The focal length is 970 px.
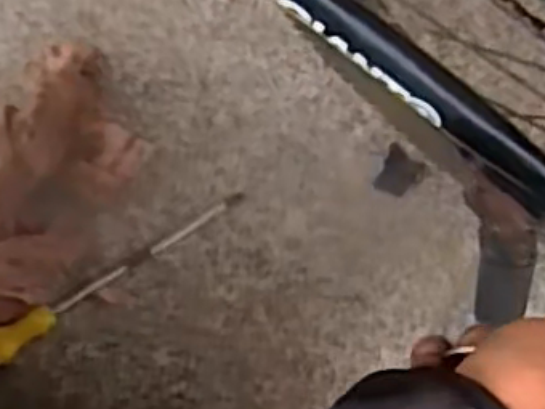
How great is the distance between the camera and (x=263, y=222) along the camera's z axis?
0.67 metres

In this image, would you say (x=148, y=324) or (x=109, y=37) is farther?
(x=109, y=37)

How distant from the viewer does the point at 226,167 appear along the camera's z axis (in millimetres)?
686

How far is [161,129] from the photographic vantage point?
2.282 ft

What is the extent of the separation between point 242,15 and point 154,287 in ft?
0.68

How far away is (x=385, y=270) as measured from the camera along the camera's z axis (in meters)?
0.67

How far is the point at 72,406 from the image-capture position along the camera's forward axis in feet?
2.10

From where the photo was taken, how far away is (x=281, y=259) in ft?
2.17

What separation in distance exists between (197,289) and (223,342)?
4.0 cm

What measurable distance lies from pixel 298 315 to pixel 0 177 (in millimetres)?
220

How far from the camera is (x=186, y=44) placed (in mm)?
711

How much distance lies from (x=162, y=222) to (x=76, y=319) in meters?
0.09

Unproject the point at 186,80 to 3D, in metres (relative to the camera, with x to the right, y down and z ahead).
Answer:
(-0.060, -0.087, 0.702)

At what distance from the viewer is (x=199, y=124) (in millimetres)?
697

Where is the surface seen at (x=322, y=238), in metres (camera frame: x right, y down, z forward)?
(0.036, 0.024, 0.677)

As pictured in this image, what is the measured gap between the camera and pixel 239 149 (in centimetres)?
68.8

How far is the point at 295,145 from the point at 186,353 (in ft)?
0.54

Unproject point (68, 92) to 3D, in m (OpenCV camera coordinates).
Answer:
(-0.135, -0.075, 0.667)

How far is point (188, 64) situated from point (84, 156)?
10.0 cm
